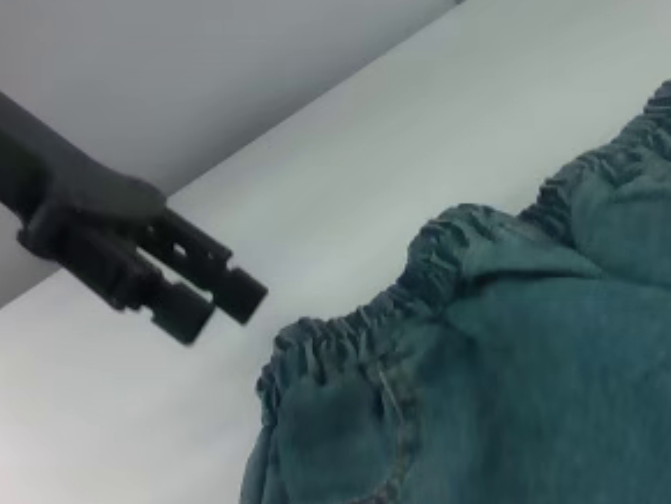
Compute the depth of the waist at (447,273) in camera coordinates. Reply in plain English.
Answer:
I'd estimate 0.581 m.
As seen in the photo, which lies farther from the camera: the spot at pixel (563,433) or the spot at pixel (177,114)? Reply in plain English.
Answer:
It would be the spot at pixel (177,114).
So how far away from us is the spot at pixel (662,297) in this picture? Reply in plain English.
Answer:
Close to 0.494 m.
Find the distance between the waist at (447,273) and the spot at pixel (662,297). Reply in plain English.
Answer:
~0.112 m
Distance, the spot at pixel (75,100) to the spot at pixel (177,114)? Reply in plain English.
Answer:
~0.062 m
I'd like the distance from the camera to the spot at pixel (225,86). Reply in plain English.
Answer:
Its depth is about 0.875 m.
distance from camera to the spot at pixel (75,100)? Reply in plain English.
Answer:
Roughly 0.852 m from the viewpoint.
